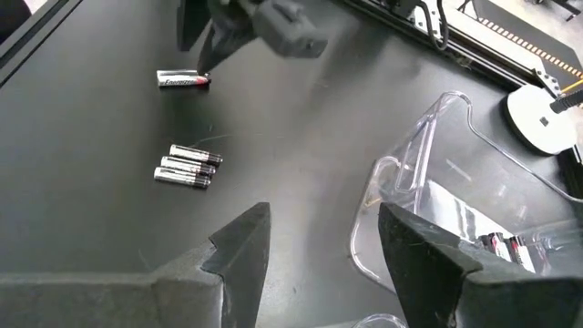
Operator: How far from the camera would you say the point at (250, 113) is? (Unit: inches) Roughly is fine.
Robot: ~12 in.
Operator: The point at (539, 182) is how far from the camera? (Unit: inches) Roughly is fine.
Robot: ~17 in.
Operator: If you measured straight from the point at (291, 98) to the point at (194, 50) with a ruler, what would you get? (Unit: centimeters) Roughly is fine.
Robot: ~12 cm.
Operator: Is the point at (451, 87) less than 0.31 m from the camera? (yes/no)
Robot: No.
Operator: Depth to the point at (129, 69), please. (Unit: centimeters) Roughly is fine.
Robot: ~28 cm.
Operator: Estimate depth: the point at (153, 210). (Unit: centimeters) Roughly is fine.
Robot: ~23 cm.
